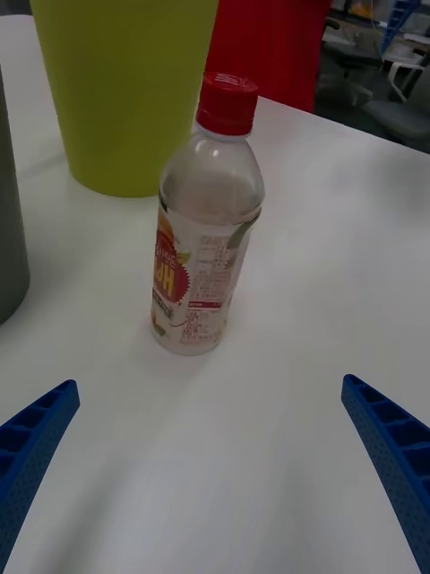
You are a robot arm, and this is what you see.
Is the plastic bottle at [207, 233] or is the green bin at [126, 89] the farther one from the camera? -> the green bin
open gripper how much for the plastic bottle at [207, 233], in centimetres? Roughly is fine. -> 6 centimetres
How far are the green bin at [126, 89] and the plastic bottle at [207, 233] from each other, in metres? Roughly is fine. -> 0.23 metres
